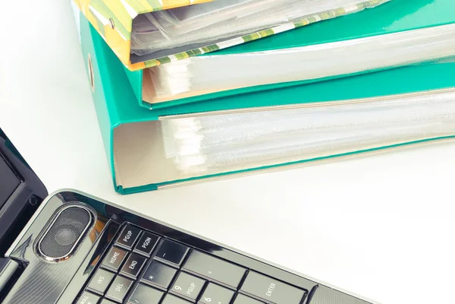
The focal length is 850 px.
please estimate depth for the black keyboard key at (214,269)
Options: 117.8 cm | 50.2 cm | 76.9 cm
50.2 cm
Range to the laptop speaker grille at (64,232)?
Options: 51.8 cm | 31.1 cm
51.8 cm
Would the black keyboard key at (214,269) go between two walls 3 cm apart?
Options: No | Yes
Yes
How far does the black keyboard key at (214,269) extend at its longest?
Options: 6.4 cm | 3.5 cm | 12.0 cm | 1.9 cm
3.5 cm
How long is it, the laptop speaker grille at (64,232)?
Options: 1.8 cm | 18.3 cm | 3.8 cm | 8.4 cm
3.8 cm
